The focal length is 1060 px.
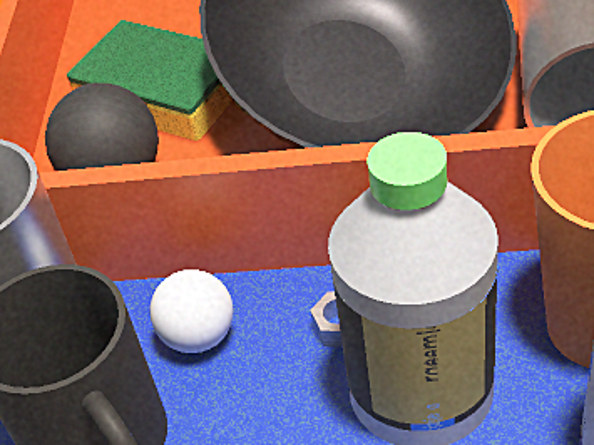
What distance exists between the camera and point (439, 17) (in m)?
0.67

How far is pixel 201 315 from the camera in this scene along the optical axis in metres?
0.52

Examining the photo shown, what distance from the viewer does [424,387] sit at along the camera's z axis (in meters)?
0.46

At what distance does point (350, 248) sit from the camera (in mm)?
428

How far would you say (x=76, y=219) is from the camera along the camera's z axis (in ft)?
1.82

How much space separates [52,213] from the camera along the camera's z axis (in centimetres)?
50.4

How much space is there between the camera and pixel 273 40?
26.09 inches
